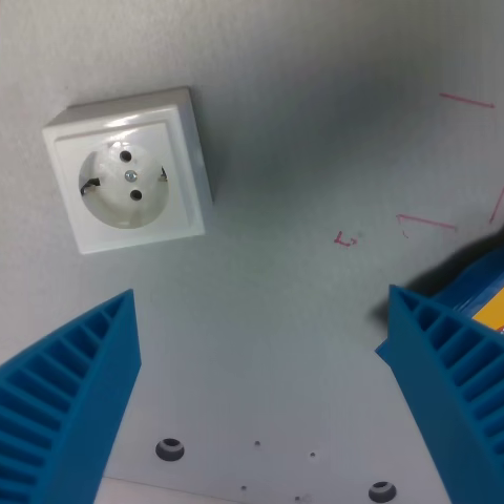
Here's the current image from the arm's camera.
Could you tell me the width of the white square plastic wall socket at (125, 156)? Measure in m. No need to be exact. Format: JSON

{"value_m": 0.07}

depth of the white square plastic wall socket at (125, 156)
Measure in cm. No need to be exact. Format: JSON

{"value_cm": 29}

